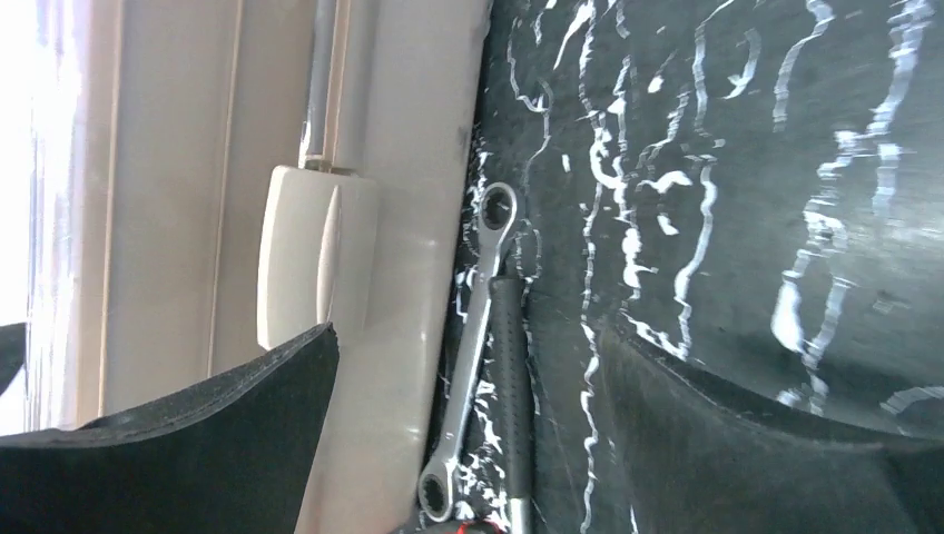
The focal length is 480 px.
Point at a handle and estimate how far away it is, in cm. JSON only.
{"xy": [509, 345], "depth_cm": 28.1}
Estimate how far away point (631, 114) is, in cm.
23.9
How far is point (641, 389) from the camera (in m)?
0.112
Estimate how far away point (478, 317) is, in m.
0.309
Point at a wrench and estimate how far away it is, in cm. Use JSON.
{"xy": [438, 477], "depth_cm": 32.8}
